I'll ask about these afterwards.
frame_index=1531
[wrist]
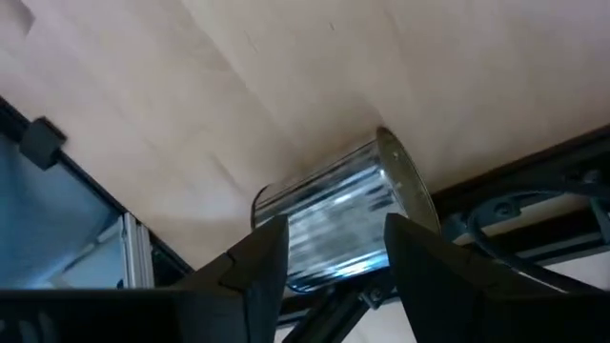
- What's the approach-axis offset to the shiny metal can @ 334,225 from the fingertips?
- 4.9 centimetres
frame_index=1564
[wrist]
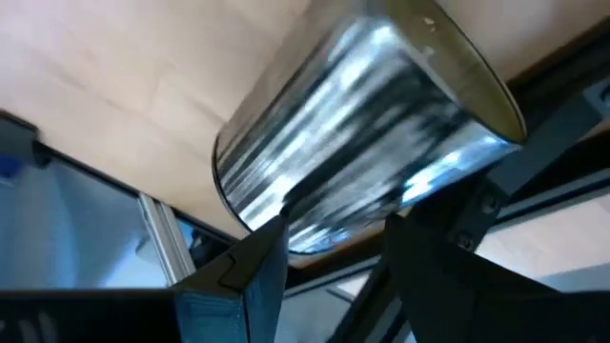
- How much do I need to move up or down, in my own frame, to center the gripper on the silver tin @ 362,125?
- Up by 3.9 centimetres
